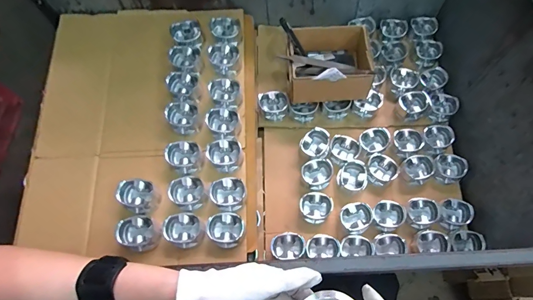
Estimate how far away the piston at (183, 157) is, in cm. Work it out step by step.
Endpoints: (164, 157), (202, 157)
Actual span ≈ 8.8 cm
Span in pixels = 202 − 164 = 38 px
Focal length ≈ 330 px
Depth = focal length × actual span ÷ span in pixels = 330 × 8.8 ÷ 38 = 76.4 cm
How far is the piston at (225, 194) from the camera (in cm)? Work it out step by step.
Endpoints: (208, 194), (246, 194)
Actual span ≈ 8.3 cm
Span in pixels = 246 − 208 = 38 px
Depth = focal length × actual span ÷ span in pixels = 330 × 8.3 ÷ 38 = 72.1 cm
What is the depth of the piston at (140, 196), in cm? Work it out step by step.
Endpoints: (115, 196), (160, 196)
Actual span ≈ 10.0 cm
Span in pixels = 160 − 115 = 45 px
Depth = focal length × actual span ÷ span in pixels = 330 × 10.0 ÷ 45 = 73.3 cm
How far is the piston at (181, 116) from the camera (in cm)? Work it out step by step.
Endpoints: (165, 118), (199, 118)
Actual span ≈ 7.9 cm
Span in pixels = 199 − 165 = 34 px
Depth = focal length × actual span ÷ span in pixels = 330 × 7.9 ÷ 34 = 76.7 cm
